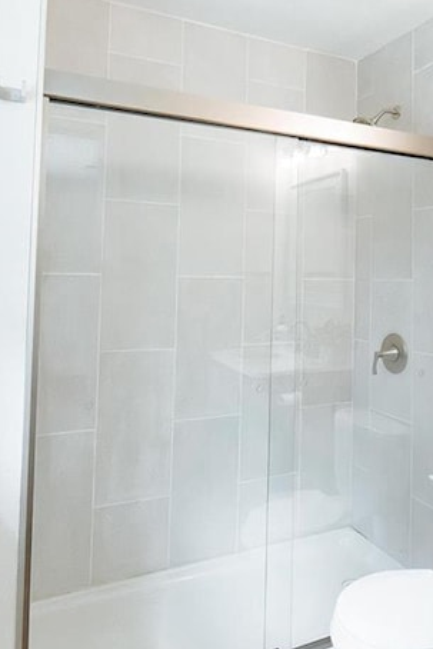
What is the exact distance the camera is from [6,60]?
4.73 feet

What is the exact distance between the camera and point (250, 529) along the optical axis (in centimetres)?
238

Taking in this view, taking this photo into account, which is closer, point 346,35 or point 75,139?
point 75,139

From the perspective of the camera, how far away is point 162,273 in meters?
2.34

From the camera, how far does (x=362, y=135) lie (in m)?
1.99

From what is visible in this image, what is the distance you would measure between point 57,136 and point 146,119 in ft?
0.89

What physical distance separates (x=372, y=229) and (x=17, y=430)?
145 centimetres

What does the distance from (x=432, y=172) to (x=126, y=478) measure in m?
1.70

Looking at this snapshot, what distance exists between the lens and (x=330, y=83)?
8.70 ft

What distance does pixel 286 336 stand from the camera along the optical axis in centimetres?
222

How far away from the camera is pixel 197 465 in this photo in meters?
2.44

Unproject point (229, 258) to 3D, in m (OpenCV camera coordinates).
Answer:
(0.06, -0.28, 2.34)

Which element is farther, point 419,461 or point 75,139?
point 419,461

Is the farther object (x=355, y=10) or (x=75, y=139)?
(x=355, y=10)

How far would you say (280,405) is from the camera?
226 centimetres

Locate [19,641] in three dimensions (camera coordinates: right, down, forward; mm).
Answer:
(-484, 788, 1666)

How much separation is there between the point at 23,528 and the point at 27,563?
110mm

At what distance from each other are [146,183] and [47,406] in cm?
88

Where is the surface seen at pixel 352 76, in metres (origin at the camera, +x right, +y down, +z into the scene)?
(0.69, -1.27, 2.69)

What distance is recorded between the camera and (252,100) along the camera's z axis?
251 cm

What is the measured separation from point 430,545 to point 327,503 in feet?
1.44
